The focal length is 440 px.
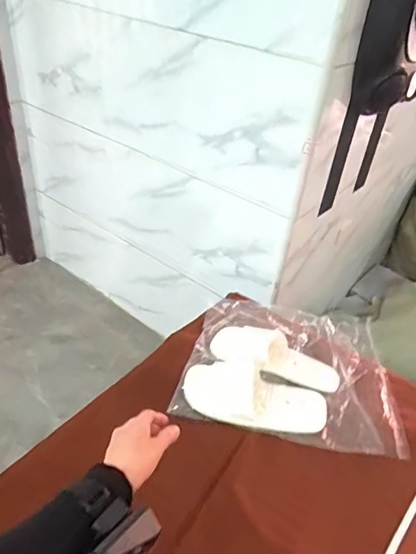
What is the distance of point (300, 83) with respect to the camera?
1077 mm

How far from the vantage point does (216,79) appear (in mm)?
1235

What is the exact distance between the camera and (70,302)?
1971 millimetres

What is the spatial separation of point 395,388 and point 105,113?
4.327 feet

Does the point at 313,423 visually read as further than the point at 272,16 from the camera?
No

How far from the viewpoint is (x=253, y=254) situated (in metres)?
1.409

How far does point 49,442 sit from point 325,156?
0.968 metres

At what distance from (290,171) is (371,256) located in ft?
3.802

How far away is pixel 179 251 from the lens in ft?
5.750

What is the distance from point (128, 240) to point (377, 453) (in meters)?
1.442

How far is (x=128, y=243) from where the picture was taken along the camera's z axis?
1923mm

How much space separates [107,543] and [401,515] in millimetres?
452

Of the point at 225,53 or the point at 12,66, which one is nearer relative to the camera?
the point at 225,53

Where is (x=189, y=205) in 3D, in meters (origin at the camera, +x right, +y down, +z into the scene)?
(-0.068, -0.263, 1.633)

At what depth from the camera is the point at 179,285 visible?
179.9cm

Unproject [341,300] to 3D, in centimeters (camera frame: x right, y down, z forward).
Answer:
(62.3, 10.9, 206.6)

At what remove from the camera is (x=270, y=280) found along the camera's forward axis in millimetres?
1399

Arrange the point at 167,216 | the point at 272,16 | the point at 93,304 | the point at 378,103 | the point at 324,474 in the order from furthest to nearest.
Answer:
the point at 93,304, the point at 167,216, the point at 378,103, the point at 272,16, the point at 324,474

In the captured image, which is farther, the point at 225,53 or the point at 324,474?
the point at 225,53

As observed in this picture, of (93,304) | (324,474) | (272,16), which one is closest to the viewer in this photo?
(324,474)

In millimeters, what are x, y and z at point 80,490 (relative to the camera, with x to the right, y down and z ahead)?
(-121, 203, 422)

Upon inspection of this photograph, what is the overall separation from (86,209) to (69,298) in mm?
416

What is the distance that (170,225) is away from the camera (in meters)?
1.709
